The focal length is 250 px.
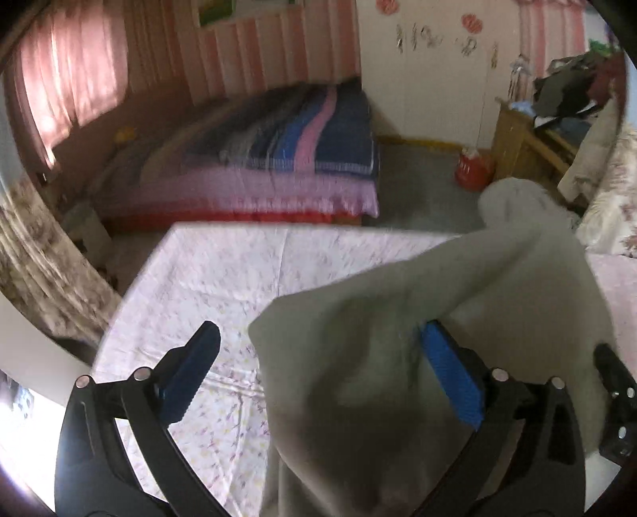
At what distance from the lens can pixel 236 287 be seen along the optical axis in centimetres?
24.0

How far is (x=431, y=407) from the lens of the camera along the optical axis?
9.5 cm

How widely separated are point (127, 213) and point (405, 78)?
2.456 m

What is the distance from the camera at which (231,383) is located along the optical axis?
0.172 metres

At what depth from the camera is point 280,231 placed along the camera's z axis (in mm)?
293

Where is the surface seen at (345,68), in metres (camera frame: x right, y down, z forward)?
(0.286, -2.027, 2.100)

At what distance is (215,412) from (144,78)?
3172 mm

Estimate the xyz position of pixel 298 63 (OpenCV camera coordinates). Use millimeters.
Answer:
(-223, -2114, 2109)

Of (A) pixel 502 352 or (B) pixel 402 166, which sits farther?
(B) pixel 402 166

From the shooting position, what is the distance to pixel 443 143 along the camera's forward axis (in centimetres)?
201.0

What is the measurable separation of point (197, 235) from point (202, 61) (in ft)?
10.424

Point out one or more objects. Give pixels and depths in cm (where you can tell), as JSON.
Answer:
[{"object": "striped blanket", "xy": [294, 139], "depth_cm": 100.0}, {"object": "pink floral cloth", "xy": [223, 270], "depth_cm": 25.7}, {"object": "large grey-green garment", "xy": [358, 358], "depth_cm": 10.6}, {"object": "wooden cabinet", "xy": [526, 146]}]

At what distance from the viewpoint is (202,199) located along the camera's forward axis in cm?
117.3

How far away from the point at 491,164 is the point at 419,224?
87.1 cm

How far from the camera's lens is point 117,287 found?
1143mm

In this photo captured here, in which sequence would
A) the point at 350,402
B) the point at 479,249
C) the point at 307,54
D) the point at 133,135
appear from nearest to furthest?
the point at 350,402
the point at 479,249
the point at 133,135
the point at 307,54

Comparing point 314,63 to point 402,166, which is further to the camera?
point 314,63

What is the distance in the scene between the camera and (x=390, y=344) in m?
0.110
